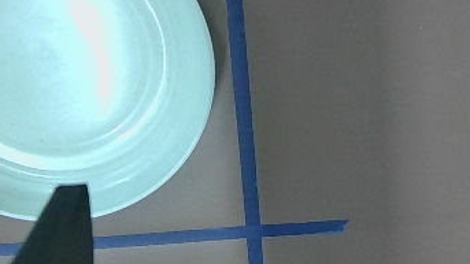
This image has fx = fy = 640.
Operator: Side of the plate seen at column 32, row 54 with respect to the end effector: left or right? Reply in plain English.
Robot: Horizontally, the plate seen at column 32, row 54 is offset from the gripper to the left.
Operator: How far is the plate seen at column 32, row 54 in front of your fingers, counting only the gripper's forward direction? Report lengths in millimeters. Reply in plain English.
Robot: Measured along the approach axis, the fingertips are short of the plate seen at column 32, row 54 by 213 millimetres.
